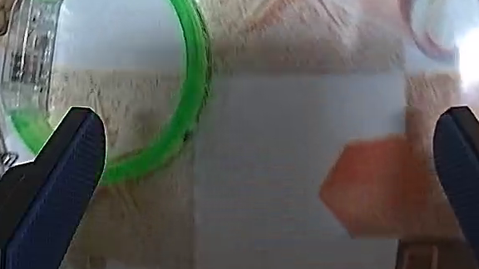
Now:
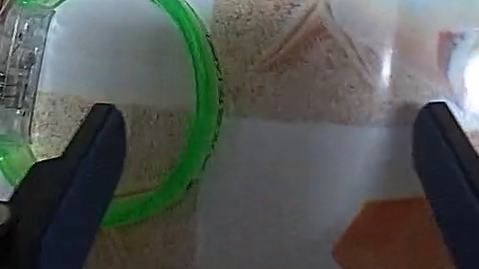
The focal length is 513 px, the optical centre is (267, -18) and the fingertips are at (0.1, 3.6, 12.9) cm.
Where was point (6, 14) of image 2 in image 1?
[20, 3]
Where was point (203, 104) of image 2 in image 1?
[193, 68]
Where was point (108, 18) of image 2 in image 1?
out of view
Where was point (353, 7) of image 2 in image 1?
out of view
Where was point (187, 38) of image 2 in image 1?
[178, 11]
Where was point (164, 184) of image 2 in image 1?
[164, 140]
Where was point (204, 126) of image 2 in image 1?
[196, 87]
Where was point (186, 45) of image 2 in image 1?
[177, 17]
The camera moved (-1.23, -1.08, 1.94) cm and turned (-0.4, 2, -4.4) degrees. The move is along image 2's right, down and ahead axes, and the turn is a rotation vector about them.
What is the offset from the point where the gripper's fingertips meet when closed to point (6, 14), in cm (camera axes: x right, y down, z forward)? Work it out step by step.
Same point in image 1: (20, 3)
Lens distortion: too large to triangulate
Depth by eye ≈ 14.3 cm
Right of the camera ≈ -8.0 cm
Down from the camera ≈ 1.0 cm
Offset = (right, down, depth) − fingertips = (-8.0, 1.0, 14.3) − (0.1, 3.6, 12.9) = (-8.1, -2.6, 1.4) cm
Between the fingers? no
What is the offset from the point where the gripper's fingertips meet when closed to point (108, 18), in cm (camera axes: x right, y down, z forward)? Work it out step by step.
Same point in image 1: out of view, so can't triangulate
Depth by eye ≈ 15.1 cm
Right of the camera ≈ -4.9 cm
Down from the camera ≈ 1.1 cm
Offset = (right, down, depth) − fingertips = (-4.9, 1.1, 15.1) − (0.1, 3.6, 12.9) = (-5.0, -2.5, 2.2) cm
Between the fingers? no
